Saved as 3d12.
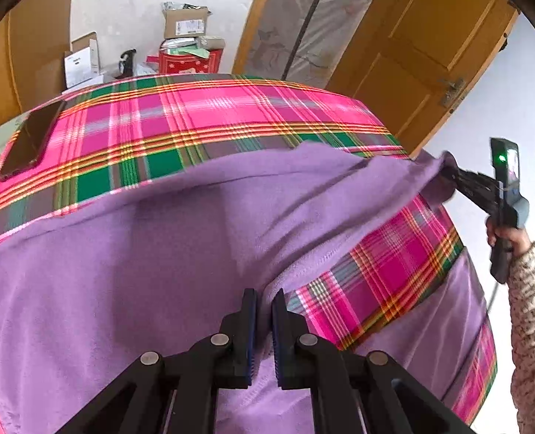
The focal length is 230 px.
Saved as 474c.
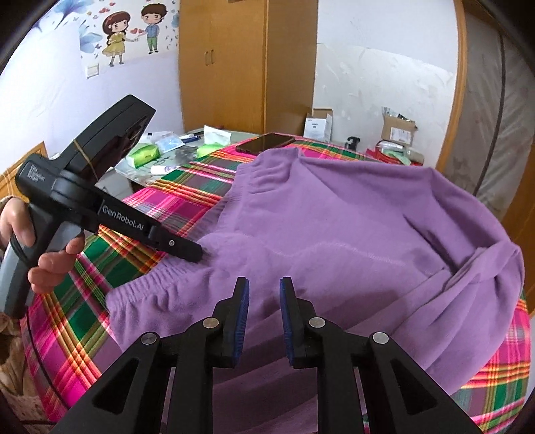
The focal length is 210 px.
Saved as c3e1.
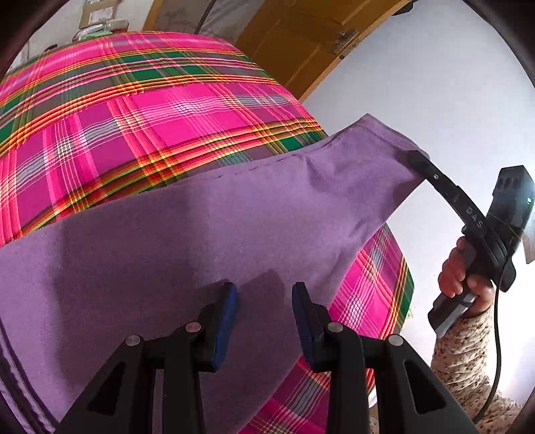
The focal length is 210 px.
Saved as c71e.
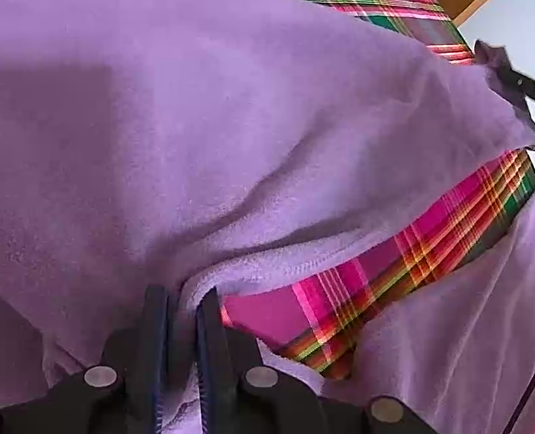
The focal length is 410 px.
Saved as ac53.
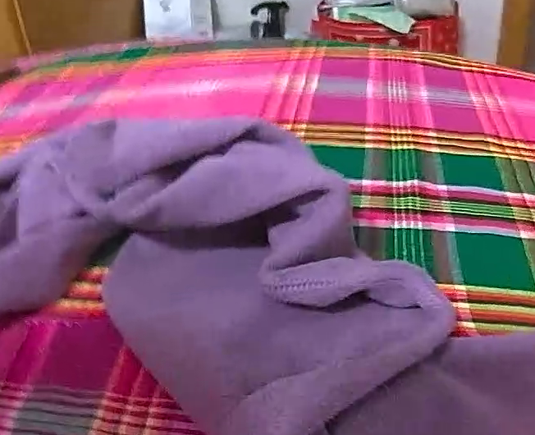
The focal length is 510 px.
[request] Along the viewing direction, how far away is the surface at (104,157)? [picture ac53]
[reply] Its depth is about 0.22 metres.
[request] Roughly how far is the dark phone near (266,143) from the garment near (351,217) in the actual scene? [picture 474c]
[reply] 0.31 metres or so.
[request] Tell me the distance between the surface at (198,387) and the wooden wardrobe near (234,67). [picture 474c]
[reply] Approximately 1.25 metres.
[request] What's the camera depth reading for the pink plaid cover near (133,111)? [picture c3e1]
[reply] Maybe 0.15 metres.
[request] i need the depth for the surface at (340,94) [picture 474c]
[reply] The depth is 1.13 metres.
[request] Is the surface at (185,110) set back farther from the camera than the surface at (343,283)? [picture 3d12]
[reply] yes
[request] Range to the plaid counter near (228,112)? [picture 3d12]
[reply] Close to 0.29 metres.
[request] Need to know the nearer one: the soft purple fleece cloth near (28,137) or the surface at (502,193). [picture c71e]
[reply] It looks like the soft purple fleece cloth near (28,137) is nearer.
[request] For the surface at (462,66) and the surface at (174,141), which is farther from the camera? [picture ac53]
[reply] It's the surface at (462,66).
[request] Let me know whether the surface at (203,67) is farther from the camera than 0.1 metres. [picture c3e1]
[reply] yes
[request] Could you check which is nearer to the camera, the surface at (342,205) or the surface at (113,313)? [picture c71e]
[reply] Looks like the surface at (113,313).
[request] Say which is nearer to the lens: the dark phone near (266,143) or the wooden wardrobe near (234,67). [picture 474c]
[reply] the dark phone
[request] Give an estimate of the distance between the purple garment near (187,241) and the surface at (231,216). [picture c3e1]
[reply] Around 0.04 metres, point to point.
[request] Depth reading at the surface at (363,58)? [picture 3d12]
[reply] Looks like 1.20 metres.
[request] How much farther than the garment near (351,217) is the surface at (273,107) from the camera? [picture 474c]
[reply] About 0.74 metres further away.
